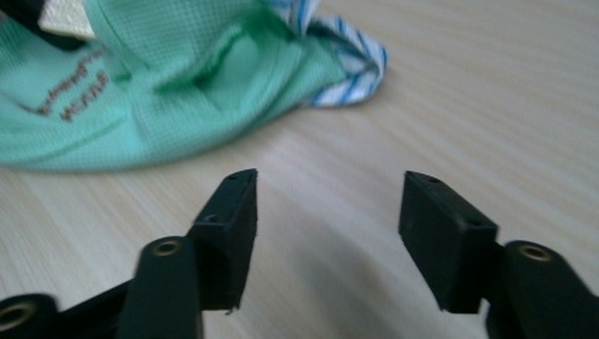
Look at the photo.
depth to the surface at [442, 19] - 20.9 cm
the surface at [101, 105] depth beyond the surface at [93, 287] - 4.7 cm
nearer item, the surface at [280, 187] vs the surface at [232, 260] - the surface at [232, 260]
